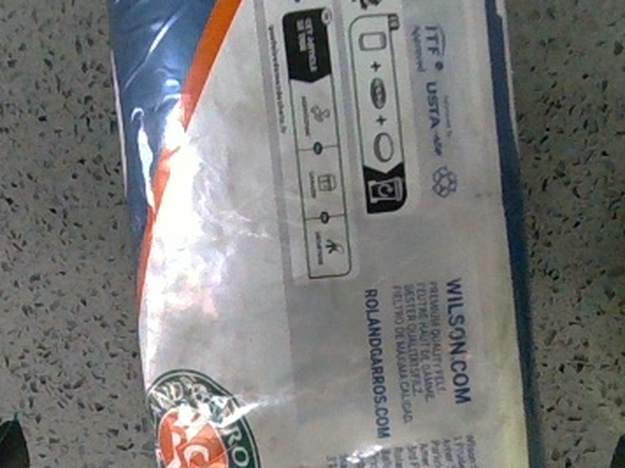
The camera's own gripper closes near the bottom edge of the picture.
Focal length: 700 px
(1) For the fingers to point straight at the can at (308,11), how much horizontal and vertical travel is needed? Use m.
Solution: Aiming the tool tip at the can without moving forward requires 0.000 meters to the right and 0.055 meters up.
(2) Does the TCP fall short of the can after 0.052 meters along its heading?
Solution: No
